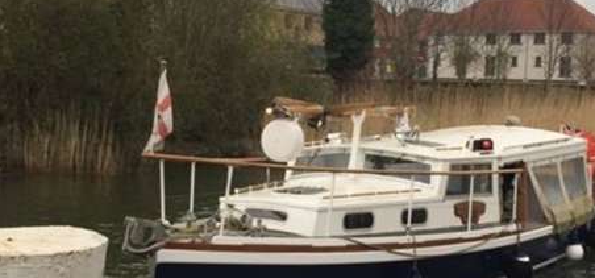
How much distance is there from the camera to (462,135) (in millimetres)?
14305

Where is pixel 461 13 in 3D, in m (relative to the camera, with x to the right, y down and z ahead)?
(9.64, -7.36, 52.36)

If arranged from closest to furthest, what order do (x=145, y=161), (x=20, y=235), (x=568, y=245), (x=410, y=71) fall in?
(x=20, y=235)
(x=568, y=245)
(x=145, y=161)
(x=410, y=71)

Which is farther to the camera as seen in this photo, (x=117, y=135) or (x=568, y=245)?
(x=117, y=135)

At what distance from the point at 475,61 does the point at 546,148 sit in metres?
39.9

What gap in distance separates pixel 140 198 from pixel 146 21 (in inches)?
318

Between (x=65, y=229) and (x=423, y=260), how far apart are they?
717 centimetres

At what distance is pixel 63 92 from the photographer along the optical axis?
86.7ft

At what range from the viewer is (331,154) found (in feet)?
42.0

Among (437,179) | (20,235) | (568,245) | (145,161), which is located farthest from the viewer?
(145,161)

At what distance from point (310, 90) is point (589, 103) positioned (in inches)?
403

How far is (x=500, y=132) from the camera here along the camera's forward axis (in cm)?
1485

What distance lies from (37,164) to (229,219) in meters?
15.0

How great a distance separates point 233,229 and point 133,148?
56.2 ft

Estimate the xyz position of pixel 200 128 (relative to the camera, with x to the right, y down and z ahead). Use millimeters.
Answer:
(-3198, -347, 29670)

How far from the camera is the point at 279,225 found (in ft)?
35.5

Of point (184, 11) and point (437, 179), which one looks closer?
point (437, 179)

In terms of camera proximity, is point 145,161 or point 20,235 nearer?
point 20,235

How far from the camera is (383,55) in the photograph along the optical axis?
51091 mm

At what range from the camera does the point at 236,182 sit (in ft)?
78.4

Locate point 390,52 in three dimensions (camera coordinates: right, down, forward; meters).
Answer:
(5.26, -4.93, 50.55)

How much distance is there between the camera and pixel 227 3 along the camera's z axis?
28858 millimetres

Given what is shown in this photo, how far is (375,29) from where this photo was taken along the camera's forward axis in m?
52.0
